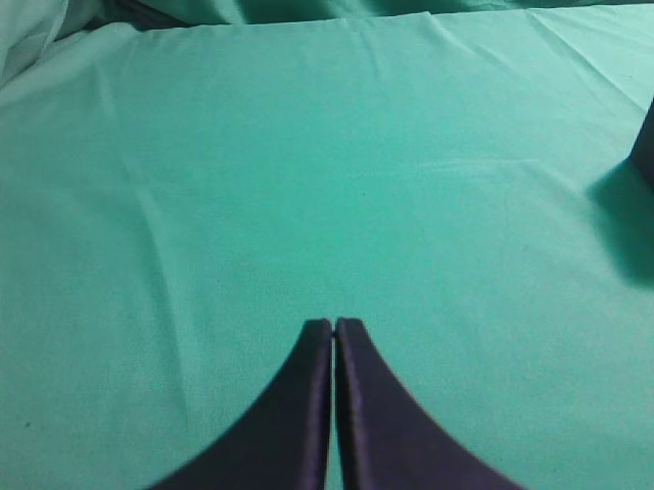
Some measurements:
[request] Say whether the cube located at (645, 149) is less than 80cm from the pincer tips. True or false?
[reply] True.
